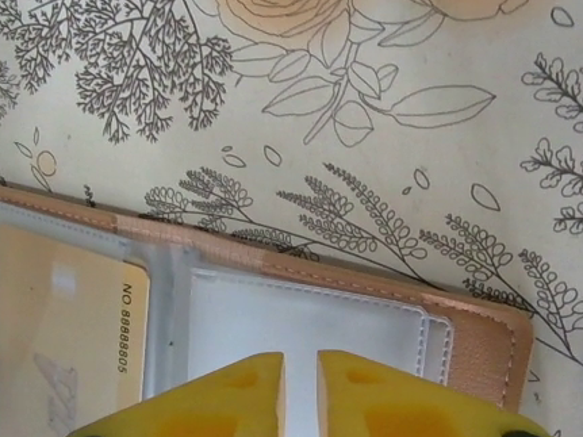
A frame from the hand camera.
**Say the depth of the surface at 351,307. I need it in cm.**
12.1

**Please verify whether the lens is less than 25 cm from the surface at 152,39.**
Yep

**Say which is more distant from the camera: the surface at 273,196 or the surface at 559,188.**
surface at 273,196

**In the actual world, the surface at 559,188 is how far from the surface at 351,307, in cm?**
5.0

